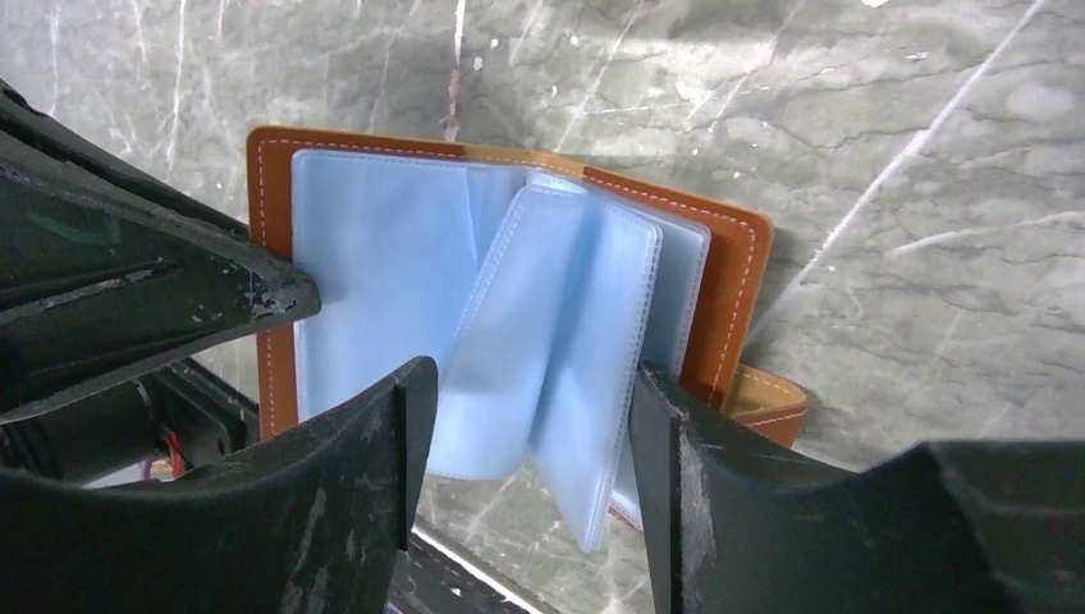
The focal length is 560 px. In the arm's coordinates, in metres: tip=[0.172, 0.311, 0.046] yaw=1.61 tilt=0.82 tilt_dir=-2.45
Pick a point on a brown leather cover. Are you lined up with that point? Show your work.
Brown leather cover: pixel (736, 288)
Spot straight below the gripper: (531, 373)
Offset right in the picture ≈ 0.048 m
Offset up in the picture ≈ 0.027 m
Picture right, in the arm's axes = (cos(yaw), sin(yaw)) = (cos(1.61), sin(1.61)) = (-0.039, 0.999)
Picture up, in the arm's axes = (-sin(yaw), cos(yaw)) = (-0.999, -0.039)
Move = offset right · picture right + offset up · picture up = 0.048 · (-0.039, 0.999) + 0.027 · (-0.999, -0.039) = (-0.029, 0.047) m
Goal = tip + move = (0.172, 0.311) + (-0.029, 0.047) = (0.143, 0.358) m
Length of the move = √((-0.029)² + 0.047²) = 0.055 m
Lined up (within 0.02 m)? 0.055 ≥ 0.02, so no
